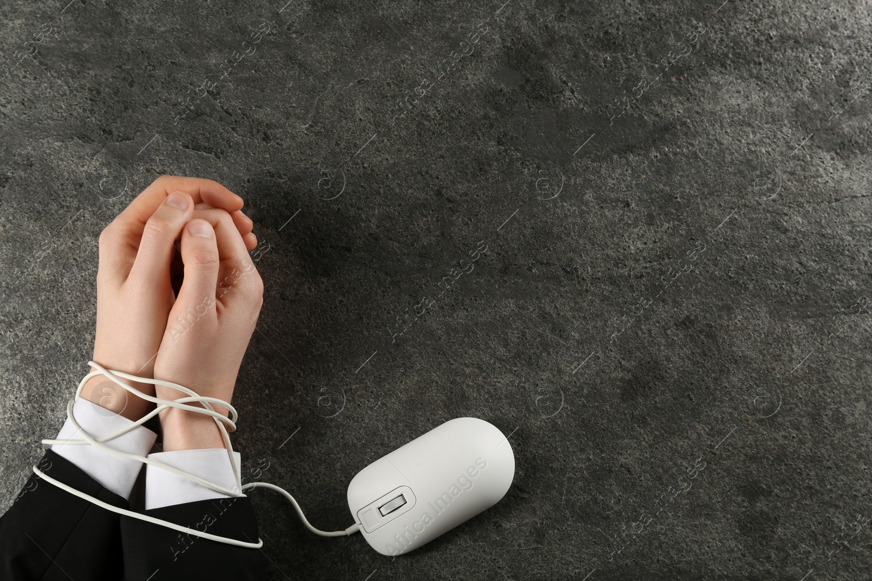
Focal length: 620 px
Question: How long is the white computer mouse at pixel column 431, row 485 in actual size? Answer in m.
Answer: 0.105 m

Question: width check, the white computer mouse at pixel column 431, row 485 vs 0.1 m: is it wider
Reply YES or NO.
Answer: NO

